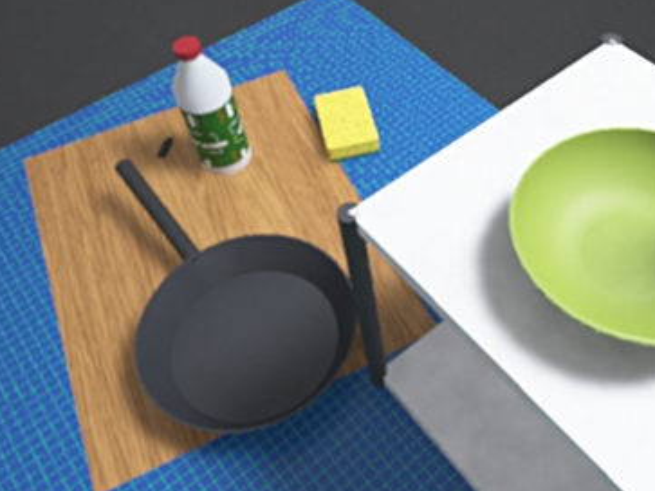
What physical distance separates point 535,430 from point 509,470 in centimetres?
4.8

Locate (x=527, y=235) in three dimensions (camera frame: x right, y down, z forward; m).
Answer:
(0.141, -0.007, 0.497)

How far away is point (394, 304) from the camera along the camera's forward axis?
2.798 feet

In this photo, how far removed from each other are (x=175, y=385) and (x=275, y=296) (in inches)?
5.62

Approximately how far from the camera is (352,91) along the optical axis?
3.360ft

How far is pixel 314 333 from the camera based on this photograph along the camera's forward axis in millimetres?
842

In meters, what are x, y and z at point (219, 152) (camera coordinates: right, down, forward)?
(-0.139, -0.123, 0.968)

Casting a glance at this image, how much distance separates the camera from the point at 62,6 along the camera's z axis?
2.442 metres

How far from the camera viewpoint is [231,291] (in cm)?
89.1

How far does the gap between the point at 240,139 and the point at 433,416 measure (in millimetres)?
447

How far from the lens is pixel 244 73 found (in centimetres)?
112.3

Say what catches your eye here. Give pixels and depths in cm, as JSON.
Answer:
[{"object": "bowl", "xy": [646, 235], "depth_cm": 50.5}, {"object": "sponge", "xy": [347, 125], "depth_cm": 98.6}]

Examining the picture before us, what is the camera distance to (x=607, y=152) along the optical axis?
20.67 inches

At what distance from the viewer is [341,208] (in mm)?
563

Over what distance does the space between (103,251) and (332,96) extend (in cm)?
36.2
